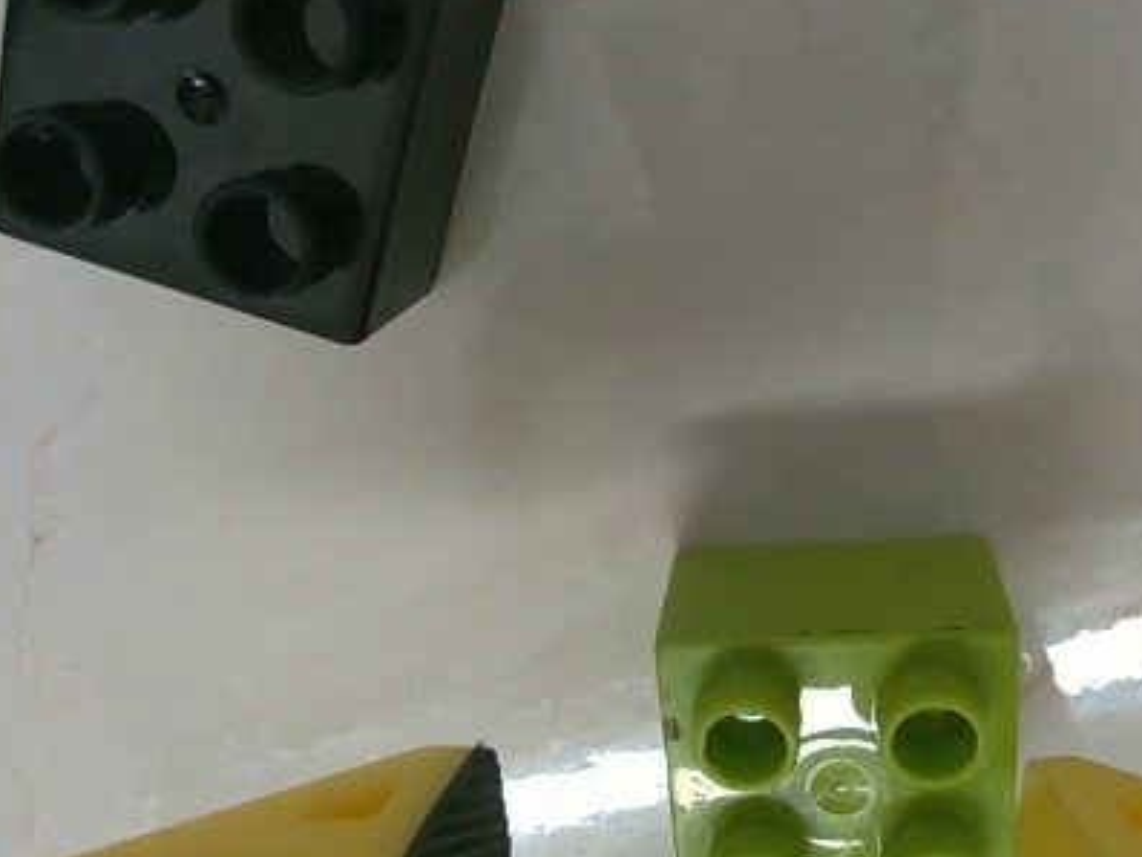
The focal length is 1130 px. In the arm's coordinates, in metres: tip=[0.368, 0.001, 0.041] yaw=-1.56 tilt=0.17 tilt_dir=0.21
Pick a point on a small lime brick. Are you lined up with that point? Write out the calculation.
Small lime brick: at (838, 737)
Where the gripper would land: (759, 778)
Gap right in the image ≈ 0.006 m
Gap up in the image ≈ 0.003 m
Image right, in the arm's axes = (cos(yaw), sin(yaw)) = (cos(-1.56), sin(-1.56)) = (0.011, -1.000)
Image up, in the arm's axes = (-sin(yaw), cos(yaw)) = (1.000, 0.011)
Move = gap right × image right + gap up × image up = 0.006 × (0.011, -1.000) + 0.003 × (1.000, 0.011) = (0.003, -0.006) m
New position = tip + move = (0.368, 0.001) + (0.003, -0.006) = (0.371, -0.005) m
Distance to move = √(0.003² + (-0.006)²) = 0.007 m
Lined up (within 0.02 m)? 0.007 < 0.02, so yes
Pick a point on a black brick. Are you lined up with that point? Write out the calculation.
Black brick: at (231, 76)
Where the gripper would land: (759, 778)
Gap right in the image ≈ -0.040 m
Gap up in the image ≈ 0.058 m
Image right, in the arm's axes = (cos(yaw), sin(yaw)) = (cos(-1.56), sin(-1.56)) = (0.011, -1.000)
Image up, in the arm's axes = (-sin(yaw), cos(yaw)) = (1.000, 0.011)
Move = gap right × image right + gap up × image up = -0.040 × (0.011, -1.000) + 0.058 × (1.000, 0.011) = (0.058, 0.041) m
New position = tip + move = (0.368, 0.001) + (0.058, 0.041) = (0.426, 0.042) m
Distance to move = √(0.058² + 0.041²) = 0.071 m
Lined up (within 0.02 m)? 0.071 ≥ 0.02, so no
